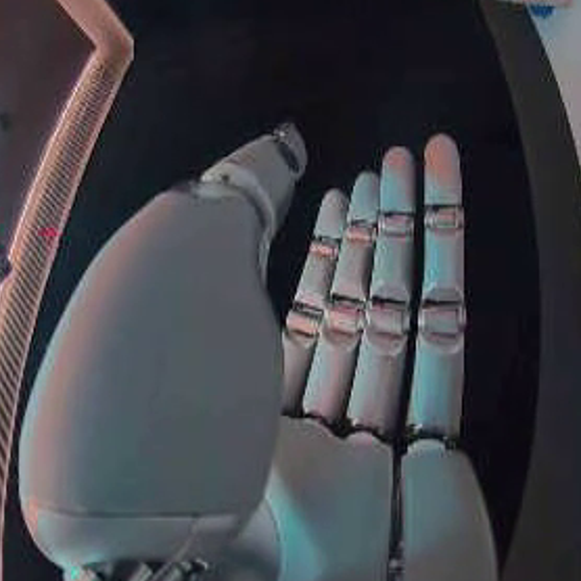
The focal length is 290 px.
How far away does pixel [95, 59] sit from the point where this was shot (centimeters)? 112.2 centimeters
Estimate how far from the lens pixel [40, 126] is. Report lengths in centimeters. 95.4 centimeters
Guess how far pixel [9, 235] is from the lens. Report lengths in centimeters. 90.8 centimeters
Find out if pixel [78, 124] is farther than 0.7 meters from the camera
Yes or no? Yes
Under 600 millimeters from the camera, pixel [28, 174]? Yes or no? No
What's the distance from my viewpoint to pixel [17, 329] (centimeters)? 98.2 centimeters
